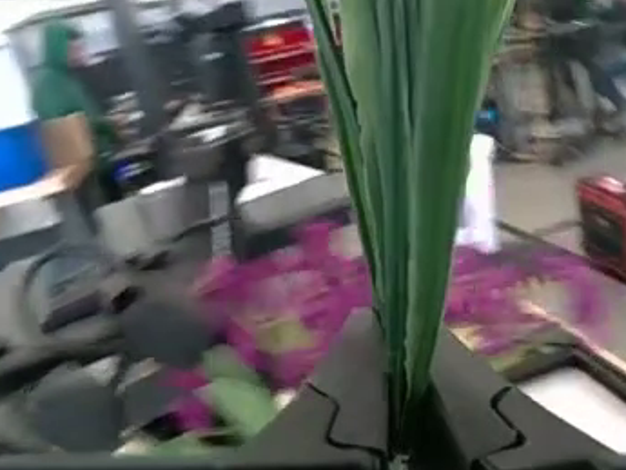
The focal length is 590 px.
(1) How far away does pixel (x=565, y=39) sit from the point where this was shot?
Solution: 12.9 ft
(2) Find how much deeper pixel (x=601, y=202) is than pixel (x=71, y=175) in this image.
Solution: 1.6 ft
(3) Let me know the depth of pixel (x=590, y=51).
Solution: 12.8 ft
(4) From where this photo was taken, how far away is pixel (x=17, y=175)?
Solution: 6.8 ft
(5) How far into the scene is pixel (x=410, y=423), counting from the camera?
Solution: 0.3 ft
(6) What is the distance between the camera and pixel (x=592, y=77)?
Solution: 12.9 ft
(7) dist pixel (x=71, y=175) to pixel (x=601, y=202)?
Solution: 7.5 ft
